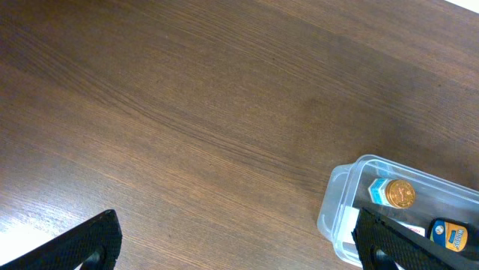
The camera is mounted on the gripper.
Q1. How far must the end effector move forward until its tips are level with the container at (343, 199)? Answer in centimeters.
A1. 16.5 cm

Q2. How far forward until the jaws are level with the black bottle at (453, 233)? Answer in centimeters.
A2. 18.9 cm

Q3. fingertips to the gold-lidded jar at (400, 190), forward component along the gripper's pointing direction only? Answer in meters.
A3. 0.201 m

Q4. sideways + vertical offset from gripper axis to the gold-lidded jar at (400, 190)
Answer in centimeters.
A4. right 22.5 cm, down 14.6 cm

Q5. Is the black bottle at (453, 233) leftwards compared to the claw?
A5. no

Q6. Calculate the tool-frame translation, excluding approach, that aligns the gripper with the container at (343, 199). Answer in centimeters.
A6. right 12.8 cm, down 13.1 cm

